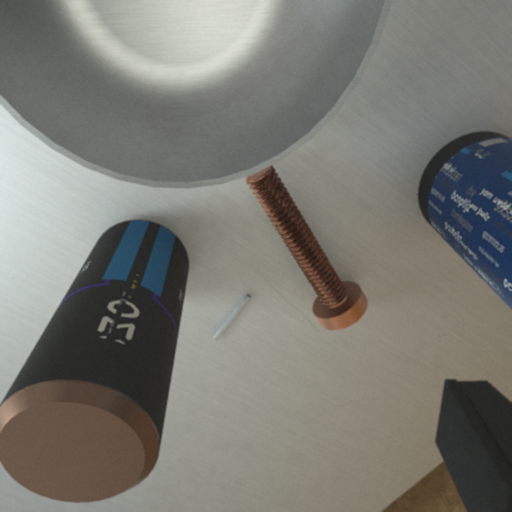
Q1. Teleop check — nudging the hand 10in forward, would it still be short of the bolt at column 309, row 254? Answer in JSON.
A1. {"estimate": false}

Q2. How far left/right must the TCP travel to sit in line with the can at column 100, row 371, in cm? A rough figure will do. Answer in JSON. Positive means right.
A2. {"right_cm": -4}

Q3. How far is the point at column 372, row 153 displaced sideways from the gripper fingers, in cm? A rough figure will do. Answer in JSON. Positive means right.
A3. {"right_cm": 7}

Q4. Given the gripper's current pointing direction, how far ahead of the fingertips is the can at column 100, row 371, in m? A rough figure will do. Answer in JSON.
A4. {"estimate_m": 0.04}

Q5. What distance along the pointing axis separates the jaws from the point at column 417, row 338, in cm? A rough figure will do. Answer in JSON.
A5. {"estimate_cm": 18}

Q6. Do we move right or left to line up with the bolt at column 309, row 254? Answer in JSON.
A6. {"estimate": "right"}

